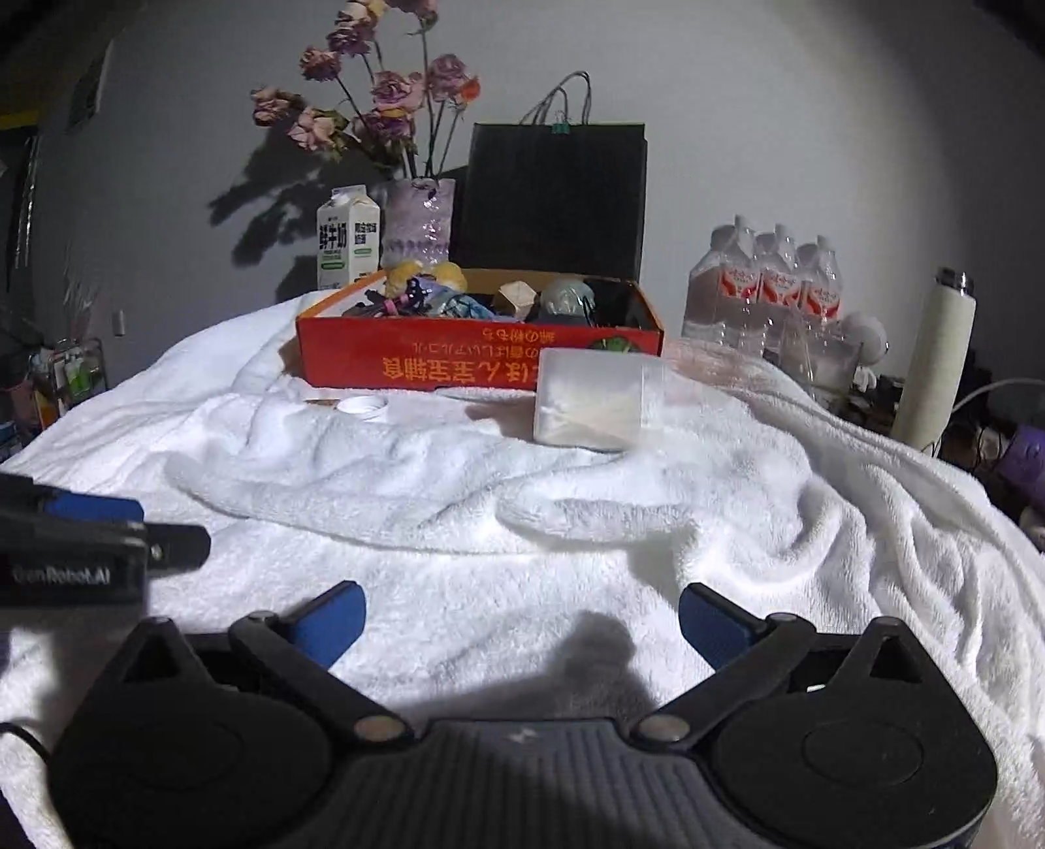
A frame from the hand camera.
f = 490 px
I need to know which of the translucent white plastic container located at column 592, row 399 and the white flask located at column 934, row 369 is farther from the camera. the white flask
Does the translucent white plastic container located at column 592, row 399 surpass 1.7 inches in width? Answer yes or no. yes
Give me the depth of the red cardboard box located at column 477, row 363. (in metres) ~0.40 metres
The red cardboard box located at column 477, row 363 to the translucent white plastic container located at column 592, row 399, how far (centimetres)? ~14 centimetres
